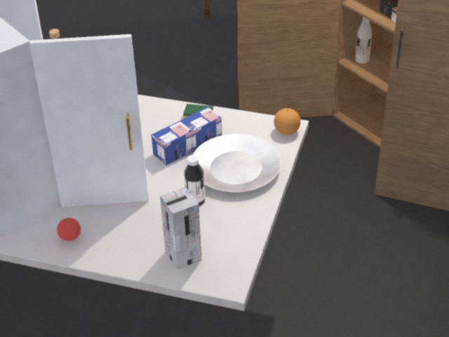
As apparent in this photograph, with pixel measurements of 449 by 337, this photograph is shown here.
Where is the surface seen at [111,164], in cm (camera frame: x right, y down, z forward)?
(-30.4, -1.0, 228.7)

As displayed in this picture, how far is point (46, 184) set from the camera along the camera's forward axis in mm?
2303

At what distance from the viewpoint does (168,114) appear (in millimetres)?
2696

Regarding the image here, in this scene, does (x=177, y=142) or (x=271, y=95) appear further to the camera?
(x=271, y=95)

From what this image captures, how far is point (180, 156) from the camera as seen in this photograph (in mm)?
2521

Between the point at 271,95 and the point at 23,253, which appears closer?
the point at 23,253

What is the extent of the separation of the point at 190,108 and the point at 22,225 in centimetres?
65.3

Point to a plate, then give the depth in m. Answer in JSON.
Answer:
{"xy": [238, 162], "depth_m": 2.499}

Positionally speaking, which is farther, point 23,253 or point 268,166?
point 268,166

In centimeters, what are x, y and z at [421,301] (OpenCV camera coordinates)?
(68.2, 46.1, 295.1)

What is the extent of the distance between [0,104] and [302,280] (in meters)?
1.383

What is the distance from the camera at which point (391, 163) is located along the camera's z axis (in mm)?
3249

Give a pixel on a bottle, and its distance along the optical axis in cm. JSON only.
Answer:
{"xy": [195, 179], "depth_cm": 229.8}

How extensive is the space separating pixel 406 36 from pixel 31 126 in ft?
4.488

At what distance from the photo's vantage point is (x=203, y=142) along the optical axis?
2.541m

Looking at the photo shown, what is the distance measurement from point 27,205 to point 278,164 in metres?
0.715

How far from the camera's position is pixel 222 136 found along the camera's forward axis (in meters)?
2.564

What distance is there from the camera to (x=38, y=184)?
7.491ft

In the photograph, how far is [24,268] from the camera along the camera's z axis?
3.112m
